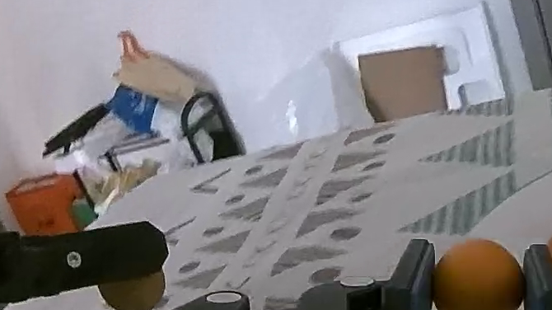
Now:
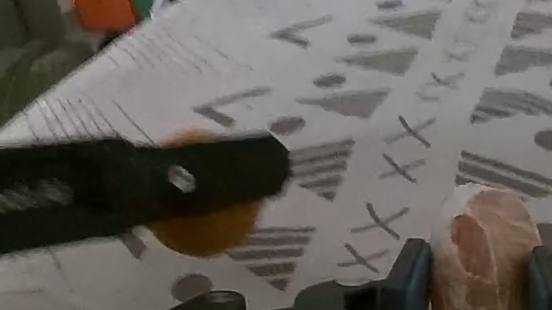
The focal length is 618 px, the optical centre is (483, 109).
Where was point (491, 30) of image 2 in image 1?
[302, 203]
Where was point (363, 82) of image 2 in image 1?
[210, 263]
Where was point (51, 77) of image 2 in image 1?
hidden
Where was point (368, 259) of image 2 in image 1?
out of view
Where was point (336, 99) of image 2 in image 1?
[191, 279]
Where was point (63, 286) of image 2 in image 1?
out of view
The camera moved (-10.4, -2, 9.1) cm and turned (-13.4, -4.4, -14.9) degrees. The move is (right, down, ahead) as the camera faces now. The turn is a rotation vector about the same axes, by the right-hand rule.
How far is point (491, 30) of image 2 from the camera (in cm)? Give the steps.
Match in image 1: (302, 203)
Lens distortion: too large to triangulate
Estimated depth ≈ 35.3 cm
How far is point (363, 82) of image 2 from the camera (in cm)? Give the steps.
Match in image 1: (210, 263)
Lens distortion: too large to triangulate
Estimated depth ≈ 31.6 cm
